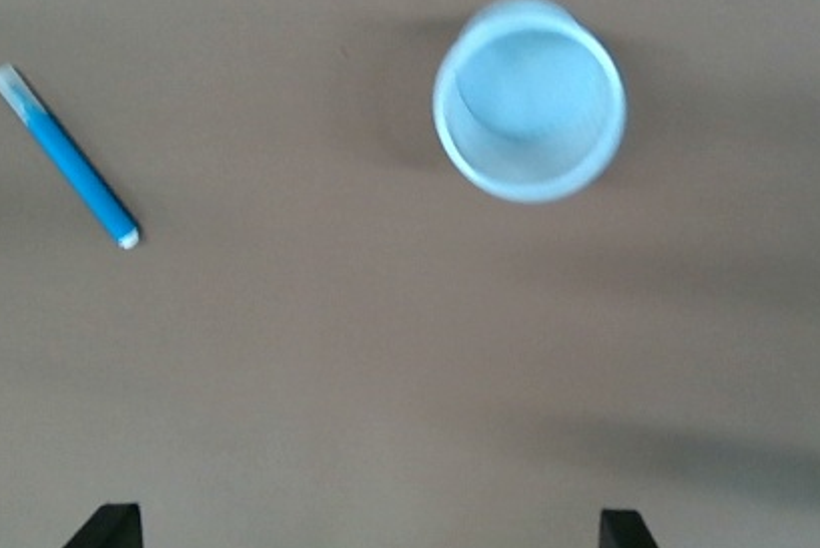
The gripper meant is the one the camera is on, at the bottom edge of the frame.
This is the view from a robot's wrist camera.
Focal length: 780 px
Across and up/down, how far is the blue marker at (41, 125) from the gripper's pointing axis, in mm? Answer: Shift 232 mm left and 96 mm up.
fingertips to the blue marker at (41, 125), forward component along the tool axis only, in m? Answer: 0.337 m ahead.
